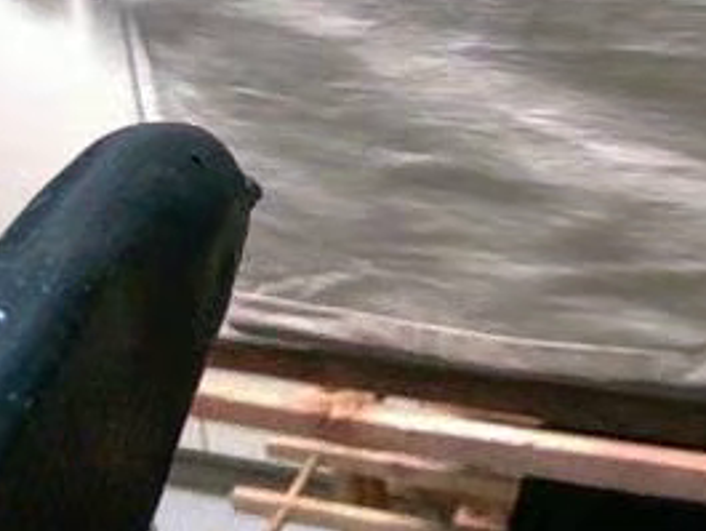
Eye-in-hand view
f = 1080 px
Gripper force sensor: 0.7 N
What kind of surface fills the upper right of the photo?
A greyish, streaky, wrinkled-looking surface
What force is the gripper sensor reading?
0.7 N
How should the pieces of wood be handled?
Grip them firmly and watch for splinters or rough edges.
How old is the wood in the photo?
Can't tell from the photo
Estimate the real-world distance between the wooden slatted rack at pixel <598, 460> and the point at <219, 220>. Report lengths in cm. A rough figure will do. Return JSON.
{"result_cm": 27}
